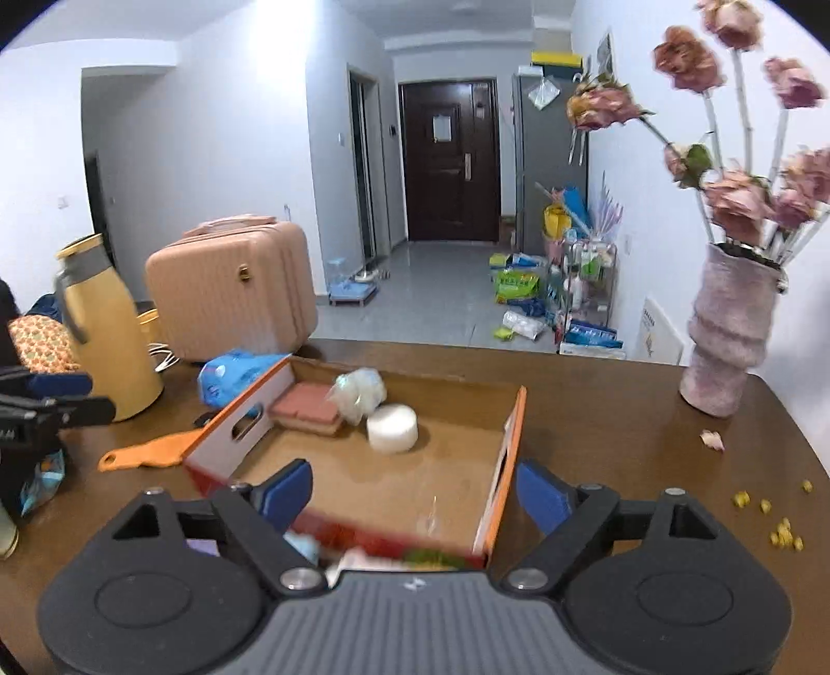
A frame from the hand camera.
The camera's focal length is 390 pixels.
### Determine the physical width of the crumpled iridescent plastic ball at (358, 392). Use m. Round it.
Roughly 0.06 m.

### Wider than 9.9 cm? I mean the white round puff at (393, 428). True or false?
False.

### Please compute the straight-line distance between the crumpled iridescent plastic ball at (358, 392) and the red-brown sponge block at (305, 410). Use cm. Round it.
Roughly 8 cm.

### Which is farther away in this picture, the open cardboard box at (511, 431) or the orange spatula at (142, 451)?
The orange spatula.

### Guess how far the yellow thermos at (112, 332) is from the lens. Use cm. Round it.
Roughly 47 cm.

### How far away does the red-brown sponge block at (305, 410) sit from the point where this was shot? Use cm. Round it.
Roughly 48 cm.

